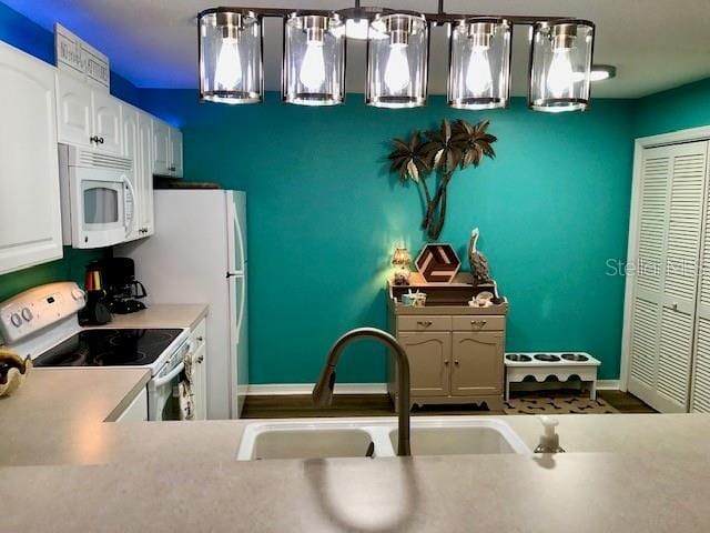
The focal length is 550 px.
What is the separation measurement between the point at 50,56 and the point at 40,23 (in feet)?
0.74

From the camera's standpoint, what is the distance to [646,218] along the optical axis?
4.37 m

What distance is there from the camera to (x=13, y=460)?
1.45 m

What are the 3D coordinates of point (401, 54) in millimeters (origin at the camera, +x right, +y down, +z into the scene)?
(105, -482, 1258)

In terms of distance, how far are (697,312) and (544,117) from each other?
71.7 inches

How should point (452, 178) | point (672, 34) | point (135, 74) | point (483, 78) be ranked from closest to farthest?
point (483, 78) → point (672, 34) → point (135, 74) → point (452, 178)

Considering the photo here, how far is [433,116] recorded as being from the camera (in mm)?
4336

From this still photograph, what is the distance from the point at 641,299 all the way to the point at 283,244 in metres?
2.92

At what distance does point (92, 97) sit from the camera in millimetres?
2549

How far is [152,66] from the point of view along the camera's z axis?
3463mm

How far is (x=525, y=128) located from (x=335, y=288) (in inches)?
78.1

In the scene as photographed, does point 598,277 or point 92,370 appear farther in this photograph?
point 598,277

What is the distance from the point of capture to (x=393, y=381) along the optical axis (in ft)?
13.9

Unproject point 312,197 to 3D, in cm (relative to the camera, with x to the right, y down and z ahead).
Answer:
(-34, -55, 438)

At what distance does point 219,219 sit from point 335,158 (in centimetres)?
117

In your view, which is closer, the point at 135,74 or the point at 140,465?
the point at 140,465

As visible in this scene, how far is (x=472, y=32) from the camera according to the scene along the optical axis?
1.28 m

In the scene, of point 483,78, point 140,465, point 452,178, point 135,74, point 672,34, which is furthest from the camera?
point 452,178

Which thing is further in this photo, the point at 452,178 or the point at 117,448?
the point at 452,178

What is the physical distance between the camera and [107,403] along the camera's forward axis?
6.28 feet

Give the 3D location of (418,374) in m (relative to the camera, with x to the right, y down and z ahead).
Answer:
(0.47, 0.79, 4.05)

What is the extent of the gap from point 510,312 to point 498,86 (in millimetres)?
3520

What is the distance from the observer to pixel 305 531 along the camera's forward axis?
796 mm
